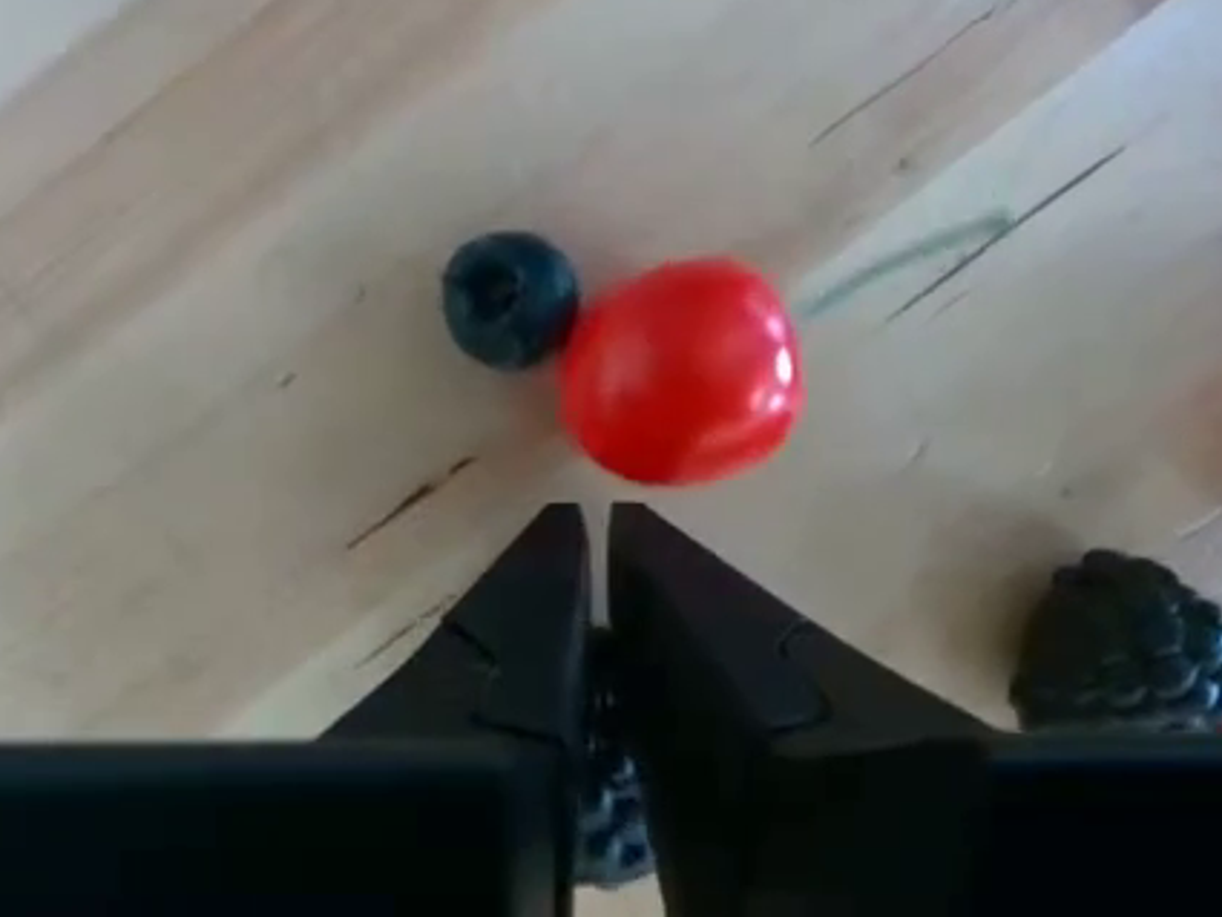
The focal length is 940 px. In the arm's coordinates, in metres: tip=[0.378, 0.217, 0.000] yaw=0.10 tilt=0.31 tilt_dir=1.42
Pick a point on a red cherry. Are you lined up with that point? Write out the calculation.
Red cherry: pixel (682, 375)
Where the gripper would land: (608, 545)
Error right in the image ≈ 0.004 m
Error up in the image ≈ 0.021 m
Image right, in the arm's axes = (cos(yaw), sin(yaw)) = (cos(0.10), sin(0.10)) = (0.995, 0.100)
Image up, in the arm's axes = (-sin(yaw), cos(yaw)) = (-0.100, 0.995)
Move = error right · image right + error up · image up = 0.004 · (0.995, 0.100) + 0.021 · (-0.100, 0.995) = (0.002, 0.021) m
Target = tip + move = (0.378, 0.217) + (0.002, 0.021) = (0.380, 0.238) m
Distance to move = √(0.002² + 0.021²) = 0.021 m
Lined up (within 0.02 m)? 0.021 ≥ 0.02, so no
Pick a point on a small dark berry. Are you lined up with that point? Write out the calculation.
Small dark berry: pixel (510, 294)
Where the gripper would land: (608, 545)
Error right in the image ≈ -0.013 m
Error up in the image ≈ 0.029 m
Image right, in the arm's axes = (cos(yaw), sin(yaw)) = (cos(0.10), sin(0.10)) = (0.995, 0.100)
Image up, in the arm's axes = (-sin(yaw), cos(yaw)) = (-0.100, 0.995)
Move = error right · image right + error up · image up = -0.013 · (0.995, 0.100) + 0.029 · (-0.100, 0.995) = (-0.016, 0.028) m
Target = tip + move = (0.378, 0.217) + (-0.016, 0.028) = (0.362, 0.245) m
Distance to move = √((-0.016)² + 0.028²) = 0.032 m
Lined up (within 0.02 m)? 0.032 ≥ 0.02, so no
